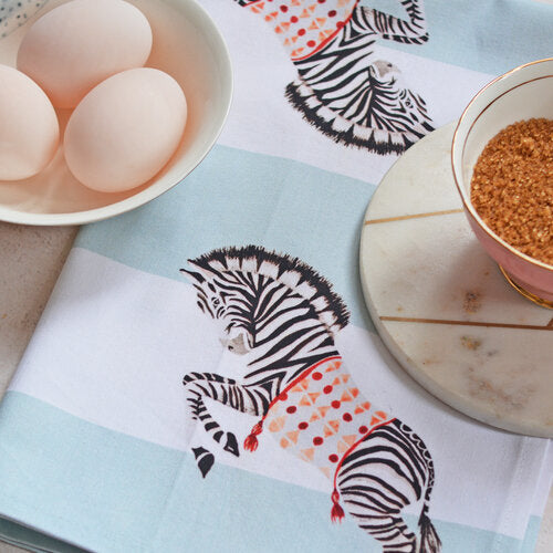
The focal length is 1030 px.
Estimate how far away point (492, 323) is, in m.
0.407
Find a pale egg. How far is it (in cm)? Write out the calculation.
Position in the image: (125, 129)
Opposite edges: (77, 179), (174, 79)
Size in pixels = sqrt((174 - 77)**2 + (179 - 79)**2) = 139 px
Real size ~ 5.5 cm
Depth = focal length * real size / size in pixels = 1030 * 5.5 / 139 = 40.8 cm
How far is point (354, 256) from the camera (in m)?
0.432
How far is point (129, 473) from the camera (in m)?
0.397
